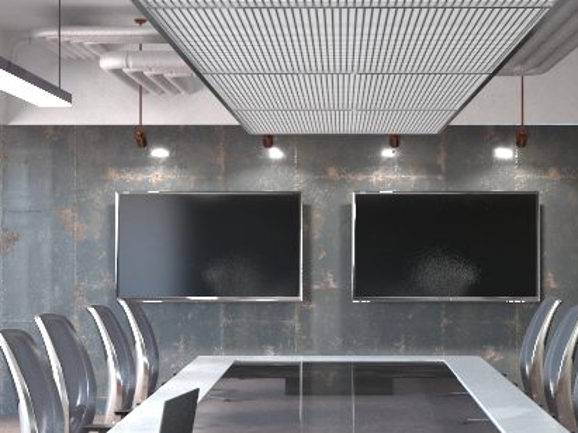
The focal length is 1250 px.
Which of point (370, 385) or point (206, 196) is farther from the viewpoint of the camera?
point (206, 196)

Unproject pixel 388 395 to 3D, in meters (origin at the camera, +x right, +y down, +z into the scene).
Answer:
(0.51, 0.91, 6.30)

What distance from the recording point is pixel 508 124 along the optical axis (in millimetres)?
10841

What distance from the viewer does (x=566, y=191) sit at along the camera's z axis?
1082 centimetres

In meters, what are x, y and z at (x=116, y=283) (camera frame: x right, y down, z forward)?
(-1.49, 0.58, 10.84)

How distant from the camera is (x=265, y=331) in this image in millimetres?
10905

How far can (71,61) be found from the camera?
11012 millimetres

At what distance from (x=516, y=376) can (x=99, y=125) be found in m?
4.26

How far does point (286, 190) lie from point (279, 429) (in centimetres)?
583

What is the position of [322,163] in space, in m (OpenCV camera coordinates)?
(0.30, -0.46, 10.91)

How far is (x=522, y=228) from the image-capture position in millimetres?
10702

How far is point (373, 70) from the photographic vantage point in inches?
223

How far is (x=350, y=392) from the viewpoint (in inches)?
253

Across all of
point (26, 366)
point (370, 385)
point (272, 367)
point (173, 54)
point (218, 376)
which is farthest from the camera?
point (173, 54)

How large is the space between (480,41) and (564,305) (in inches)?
250

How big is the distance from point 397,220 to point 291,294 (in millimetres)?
1116

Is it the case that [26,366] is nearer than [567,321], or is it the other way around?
[26,366]

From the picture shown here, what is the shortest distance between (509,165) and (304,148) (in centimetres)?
180

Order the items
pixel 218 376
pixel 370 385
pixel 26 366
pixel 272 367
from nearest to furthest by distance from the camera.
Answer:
1. pixel 26 366
2. pixel 370 385
3. pixel 218 376
4. pixel 272 367

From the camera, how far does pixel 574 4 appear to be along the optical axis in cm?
665

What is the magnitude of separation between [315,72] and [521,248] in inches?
215

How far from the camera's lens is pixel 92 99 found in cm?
1100

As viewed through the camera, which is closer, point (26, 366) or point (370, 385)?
point (26, 366)
